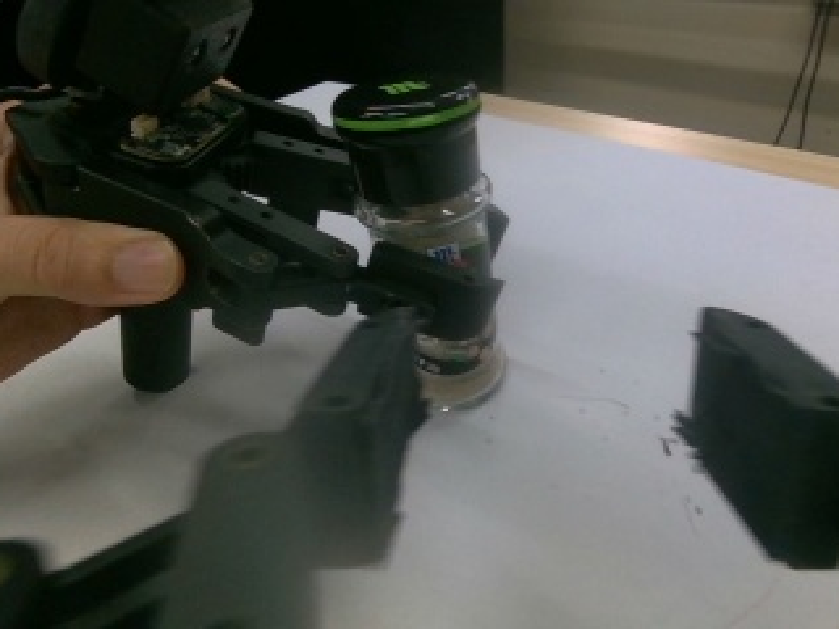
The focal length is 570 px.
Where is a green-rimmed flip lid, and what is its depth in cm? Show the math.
Location: (402, 121)
Endpoints: (350, 141), (475, 141)
Size in pixels = 475 - 350 = 125 px
Real size ~ 3.4 cm
Depth = focal length * real size / size in pixels = 570 * 3.4 / 125 = 15.5 cm
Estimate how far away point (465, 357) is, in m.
0.20
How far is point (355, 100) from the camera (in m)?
0.16
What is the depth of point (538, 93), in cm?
158.6
